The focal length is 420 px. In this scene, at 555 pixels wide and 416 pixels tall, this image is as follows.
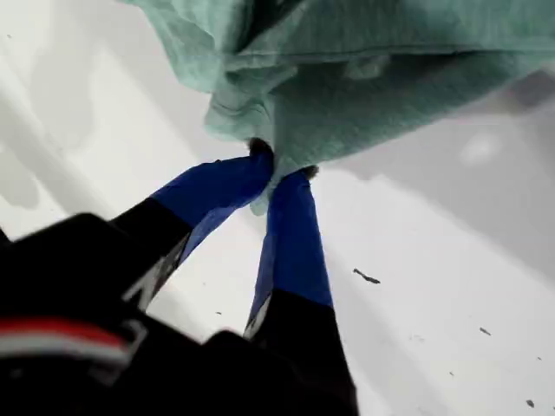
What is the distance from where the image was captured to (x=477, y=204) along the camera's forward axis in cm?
17.4

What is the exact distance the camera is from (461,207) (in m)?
0.178

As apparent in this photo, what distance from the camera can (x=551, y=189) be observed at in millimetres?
156

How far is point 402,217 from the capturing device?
0.197 meters
